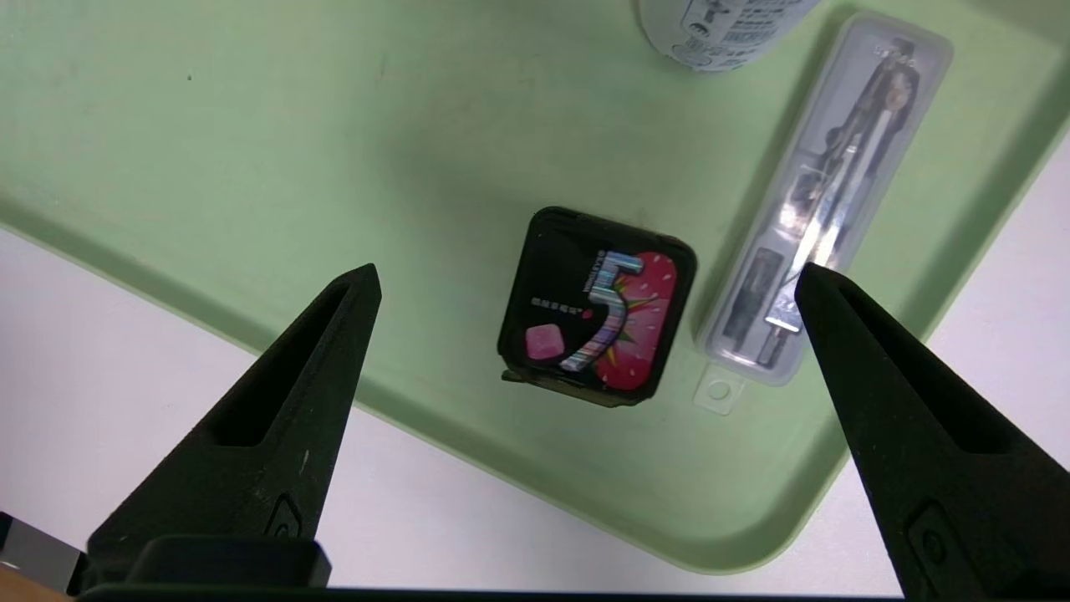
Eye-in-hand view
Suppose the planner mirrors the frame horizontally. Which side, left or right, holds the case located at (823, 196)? left
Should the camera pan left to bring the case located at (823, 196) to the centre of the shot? no
